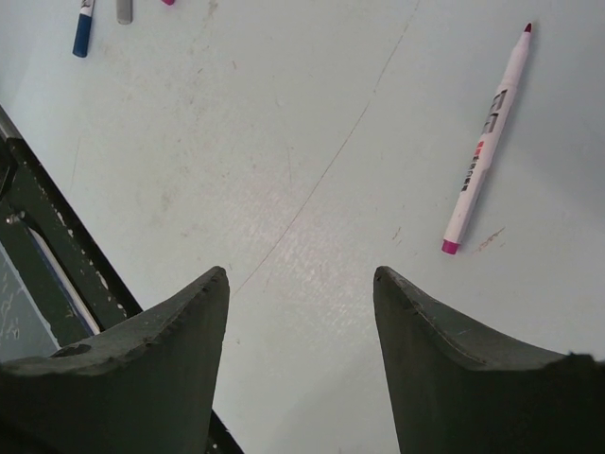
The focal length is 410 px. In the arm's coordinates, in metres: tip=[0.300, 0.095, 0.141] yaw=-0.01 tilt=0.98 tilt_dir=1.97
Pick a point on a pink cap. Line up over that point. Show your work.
Pink cap: pixel (449, 246)
Where the gripper would land: (406, 251)
Error right in the picture ≈ 0.029 m
Error up in the picture ≈ 0.004 m
Picture right, in the arm's axes = (cos(yaw), sin(yaw)) = (cos(-0.01), sin(-0.01)) = (1.000, -0.010)
Picture up, in the arm's axes = (-sin(yaw), cos(yaw)) = (0.010, 1.000)
Move = error right × picture right + error up × picture up = 0.029 × (1.000, -0.010) + 0.004 × (0.010, 1.000) = (0.029, 0.004) m
Target = tip + move = (0.300, 0.095) + (0.029, 0.004) = (0.329, 0.099) m
Distance to move = √(0.029² + 0.004²) = 0.029 m
Lined up before moving (within 0.02 m)? 0.029 ≥ 0.02, so no
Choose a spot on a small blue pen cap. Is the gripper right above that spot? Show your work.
Small blue pen cap: pixel (84, 19)
Where the gripper would land: (406, 251)
Error right in the picture ≈ -0.323 m
Error up in the picture ≈ 0.227 m
Picture right, in the arm's axes = (cos(yaw), sin(yaw)) = (cos(-0.01), sin(-0.01)) = (1.000, -0.010)
Picture up, in the arm's axes = (-sin(yaw), cos(yaw)) = (0.010, 1.000)
Move = error right × picture right + error up × picture up = -0.323 × (1.000, -0.010) + 0.227 × (0.010, 1.000) = (-0.321, 0.230) m
Target = tip + move = (0.300, 0.095) + (-0.321, 0.230) = (-0.021, 0.325) m
Distance to move = √((-0.321)² + 0.230²) = 0.395 m
Lined up (within 0.02 m)? 0.395 ≥ 0.02, so no
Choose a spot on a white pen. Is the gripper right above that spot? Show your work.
White pen: pixel (508, 89)
Where the gripper would land: (406, 251)
Error right in the picture ≈ 0.061 m
Error up in the picture ≈ 0.093 m
Picture right, in the arm's axes = (cos(yaw), sin(yaw)) = (cos(-0.01), sin(-0.01)) = (1.000, -0.010)
Picture up, in the arm's axes = (-sin(yaw), cos(yaw)) = (0.010, 1.000)
Move = error right × picture right + error up × picture up = 0.061 × (1.000, -0.010) + 0.093 × (0.010, 1.000) = (0.062, 0.092) m
Target = tip + move = (0.300, 0.095) + (0.062, 0.092) = (0.362, 0.187) m
Distance to move = √(0.062² + 0.092²) = 0.111 m
Lined up (within 0.02 m)? 0.111 ≥ 0.02, so no
